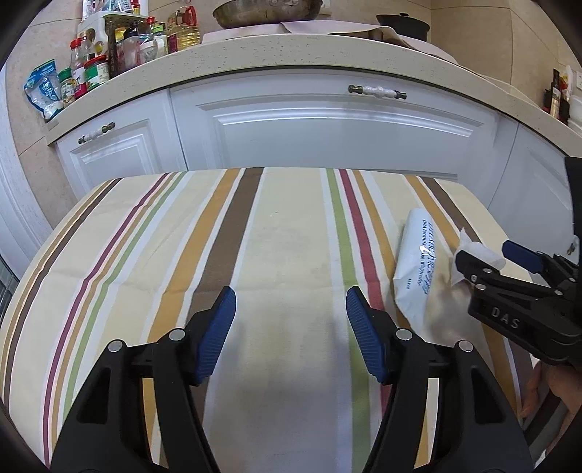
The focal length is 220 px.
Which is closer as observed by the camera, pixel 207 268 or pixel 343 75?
pixel 207 268

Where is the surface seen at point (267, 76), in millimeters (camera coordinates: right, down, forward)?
(-43, -274, 318)

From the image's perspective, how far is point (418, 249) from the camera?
17.7 cm

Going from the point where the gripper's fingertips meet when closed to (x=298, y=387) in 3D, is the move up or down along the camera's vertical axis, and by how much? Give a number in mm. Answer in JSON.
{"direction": "down", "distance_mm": 64}

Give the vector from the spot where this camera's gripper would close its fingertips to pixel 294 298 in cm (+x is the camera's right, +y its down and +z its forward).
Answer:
(0.2, 1.5, 4.3)

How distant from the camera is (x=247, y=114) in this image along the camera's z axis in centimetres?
37.0

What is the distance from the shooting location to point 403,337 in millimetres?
73

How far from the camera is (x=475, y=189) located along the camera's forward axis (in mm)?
507

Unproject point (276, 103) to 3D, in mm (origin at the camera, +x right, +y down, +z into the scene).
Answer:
(-28, -239, 357)

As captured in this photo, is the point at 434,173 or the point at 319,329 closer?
the point at 319,329

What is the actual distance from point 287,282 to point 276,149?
318 mm

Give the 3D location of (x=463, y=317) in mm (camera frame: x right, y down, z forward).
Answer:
(150, 72, 143)

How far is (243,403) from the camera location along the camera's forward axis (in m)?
0.11

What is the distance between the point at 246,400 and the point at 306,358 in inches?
1.99

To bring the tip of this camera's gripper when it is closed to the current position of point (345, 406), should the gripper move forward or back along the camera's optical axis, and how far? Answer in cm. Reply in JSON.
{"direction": "back", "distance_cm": 2.1}

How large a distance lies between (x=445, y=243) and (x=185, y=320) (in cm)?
27.0

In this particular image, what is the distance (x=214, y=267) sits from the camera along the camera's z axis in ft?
0.65

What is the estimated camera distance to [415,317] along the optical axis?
0.13 metres

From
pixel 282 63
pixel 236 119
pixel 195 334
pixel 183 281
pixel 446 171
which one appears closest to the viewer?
pixel 195 334

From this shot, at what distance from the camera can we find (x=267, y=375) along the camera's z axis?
0.419 ft

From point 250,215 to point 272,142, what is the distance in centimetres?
22.5

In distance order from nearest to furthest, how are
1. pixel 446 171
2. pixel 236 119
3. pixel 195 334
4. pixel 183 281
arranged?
pixel 195 334 < pixel 183 281 < pixel 236 119 < pixel 446 171

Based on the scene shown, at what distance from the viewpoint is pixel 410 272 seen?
16.1 centimetres

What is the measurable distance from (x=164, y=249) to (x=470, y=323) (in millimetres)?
308

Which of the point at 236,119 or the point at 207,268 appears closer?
the point at 207,268

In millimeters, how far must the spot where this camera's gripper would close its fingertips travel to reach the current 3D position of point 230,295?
37

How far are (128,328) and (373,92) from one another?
1.561 ft
